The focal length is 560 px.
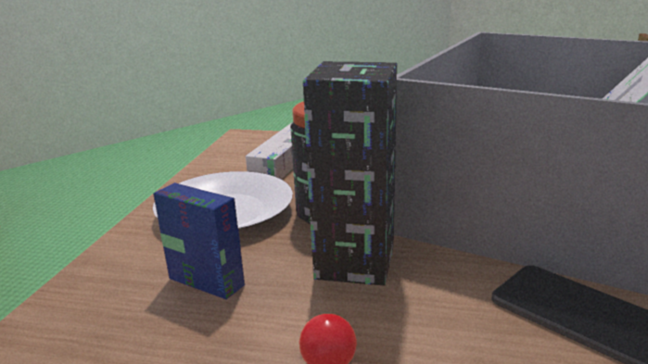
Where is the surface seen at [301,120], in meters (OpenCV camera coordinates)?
(-0.023, -0.063, 0.581)

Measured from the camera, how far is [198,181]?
2.339 ft

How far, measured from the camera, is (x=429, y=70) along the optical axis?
613 mm

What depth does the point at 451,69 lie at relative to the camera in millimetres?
677

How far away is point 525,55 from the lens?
745mm

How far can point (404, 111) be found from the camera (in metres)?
0.54

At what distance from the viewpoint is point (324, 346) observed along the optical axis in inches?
15.38

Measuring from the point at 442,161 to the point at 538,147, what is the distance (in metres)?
0.09

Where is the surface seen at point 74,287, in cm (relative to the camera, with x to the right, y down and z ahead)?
(-23.6, 10.0, 53.3)

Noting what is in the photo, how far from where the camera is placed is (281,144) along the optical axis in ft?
2.55

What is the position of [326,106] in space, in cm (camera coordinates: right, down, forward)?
(0.2, -6.2, 45.5)

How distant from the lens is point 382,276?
0.51m

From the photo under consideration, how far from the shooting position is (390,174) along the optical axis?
50.2 cm

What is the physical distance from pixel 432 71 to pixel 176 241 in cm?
33.0
